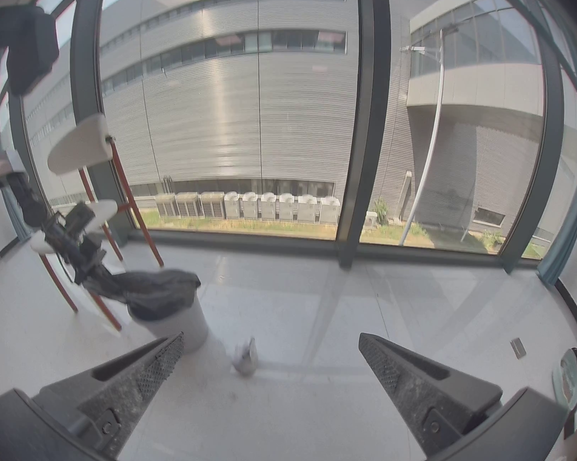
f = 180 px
Depth to the surface at [247, 293], please. Report lengths in meters. Leave out the unit.
0.778
How far is the surface at [325, 124] from where the picture was taken? Report lengths in meters. Leave out the unit.
0.788
What's the distance to the surface at [248, 314] from the camera position? Report lengths in meters. Leave out the unit.
0.683
Tell me: the surface at [248, 247] or the surface at [317, 302], which is nearer the camera?
surface at [317, 302]
